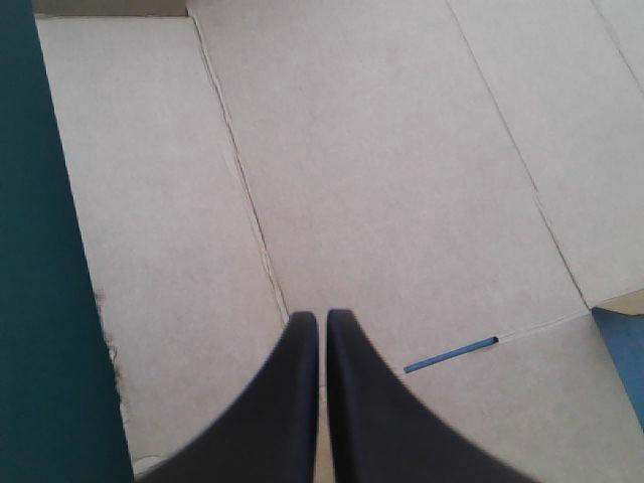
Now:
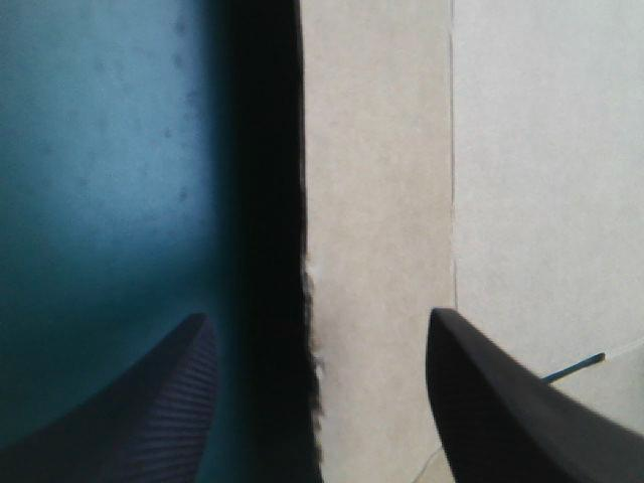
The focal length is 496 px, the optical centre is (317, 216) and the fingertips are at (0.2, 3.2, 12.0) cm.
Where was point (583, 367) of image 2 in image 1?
[464, 353]
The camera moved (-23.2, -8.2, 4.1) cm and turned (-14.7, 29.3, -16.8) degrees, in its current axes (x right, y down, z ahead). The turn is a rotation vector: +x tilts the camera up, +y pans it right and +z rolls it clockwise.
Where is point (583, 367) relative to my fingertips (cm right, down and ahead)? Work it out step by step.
Same point in image 1: (464, 353)
Lens distortion: small
Corrected for the turn = (464, 353) rotated by (14.7, -29.3, 16.8) degrees = (180, 219)
Parallax in x = 180 - 583 = -403 px
Pixels from centre = 180 - 317 = -137 px
Depth = (focal length * move right - pixels from centre * move ahead) / parallax = (496 * (-23.2) - (-137) * 4.1) / (-403) = (-11507.2 - (-561.7)) / (-403) = -10945.5 / (-403) = 27.2 cm
Right of the camera ≈ 14.3 cm
Down from the camera ≈ 8.2 cm
Offset = (right, down, depth) - fingertips = (14.3, 8.2, 27.2) - (0.2, 3.2, 12.0) = (14.1, 5.0, 15.2) cm
Between the fingers? no
